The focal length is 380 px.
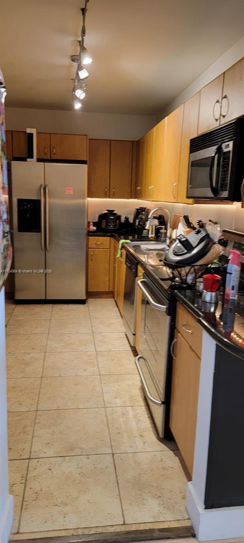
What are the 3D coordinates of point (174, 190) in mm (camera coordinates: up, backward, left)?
(697, -3301, -449)

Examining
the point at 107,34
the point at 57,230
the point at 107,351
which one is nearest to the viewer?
the point at 107,34

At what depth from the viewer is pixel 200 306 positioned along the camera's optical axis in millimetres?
1698

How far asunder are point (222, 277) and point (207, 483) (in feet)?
3.33

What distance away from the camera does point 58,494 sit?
5.90 ft

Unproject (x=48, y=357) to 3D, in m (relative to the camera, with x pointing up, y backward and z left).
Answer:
(-0.74, -3.31, 0.64)

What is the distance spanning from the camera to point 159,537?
1564 millimetres

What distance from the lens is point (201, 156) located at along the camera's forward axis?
240 cm

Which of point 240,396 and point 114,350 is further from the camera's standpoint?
point 114,350

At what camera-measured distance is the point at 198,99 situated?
104 inches

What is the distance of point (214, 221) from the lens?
2.96 m

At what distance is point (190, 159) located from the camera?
2.67 metres

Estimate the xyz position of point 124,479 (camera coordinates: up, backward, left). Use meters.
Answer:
(-1.03, -1.91, -0.01)

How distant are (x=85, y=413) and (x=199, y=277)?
1173 millimetres

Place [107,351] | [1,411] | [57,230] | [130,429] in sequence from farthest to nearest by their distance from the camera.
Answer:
[57,230] > [107,351] > [130,429] > [1,411]

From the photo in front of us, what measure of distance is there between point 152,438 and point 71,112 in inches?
177

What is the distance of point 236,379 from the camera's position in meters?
1.48

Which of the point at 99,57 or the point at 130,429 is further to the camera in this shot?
the point at 99,57

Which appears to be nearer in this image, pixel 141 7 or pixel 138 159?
pixel 141 7

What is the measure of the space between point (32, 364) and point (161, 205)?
106 inches

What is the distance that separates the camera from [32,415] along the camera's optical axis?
2.44m

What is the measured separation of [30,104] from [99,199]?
154 centimetres

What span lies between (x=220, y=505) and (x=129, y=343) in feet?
7.08
